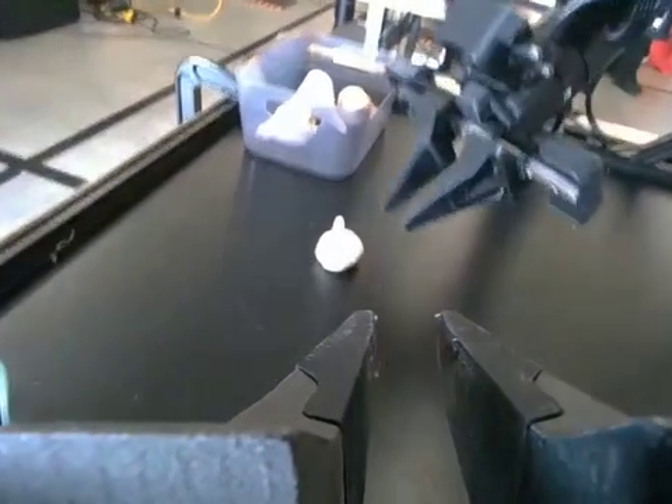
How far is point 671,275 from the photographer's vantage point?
41.1cm

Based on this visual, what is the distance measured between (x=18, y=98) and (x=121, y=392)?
2610 mm

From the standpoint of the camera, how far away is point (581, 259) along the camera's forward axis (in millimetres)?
412

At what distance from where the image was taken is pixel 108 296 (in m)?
0.318

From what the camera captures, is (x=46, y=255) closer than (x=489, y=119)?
No

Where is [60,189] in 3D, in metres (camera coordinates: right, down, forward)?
(-1.032, -0.234, 1.782)

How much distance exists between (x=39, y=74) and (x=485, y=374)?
3095 millimetres

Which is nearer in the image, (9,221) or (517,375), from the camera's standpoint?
(517,375)

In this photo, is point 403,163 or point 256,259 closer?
point 256,259

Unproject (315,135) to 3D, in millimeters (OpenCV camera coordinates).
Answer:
(-18, -112, 437)

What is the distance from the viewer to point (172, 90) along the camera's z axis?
260.0 cm

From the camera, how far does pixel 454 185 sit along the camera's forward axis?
0.293m

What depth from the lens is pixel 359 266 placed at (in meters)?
0.370

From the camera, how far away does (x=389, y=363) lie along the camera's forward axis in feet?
0.982

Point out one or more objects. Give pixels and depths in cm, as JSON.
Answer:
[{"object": "garlic bulb", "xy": [336, 248], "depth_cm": 36.0}]

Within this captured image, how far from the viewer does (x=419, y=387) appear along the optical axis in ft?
0.941

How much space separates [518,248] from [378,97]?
28.2cm

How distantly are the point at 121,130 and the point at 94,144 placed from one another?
169mm
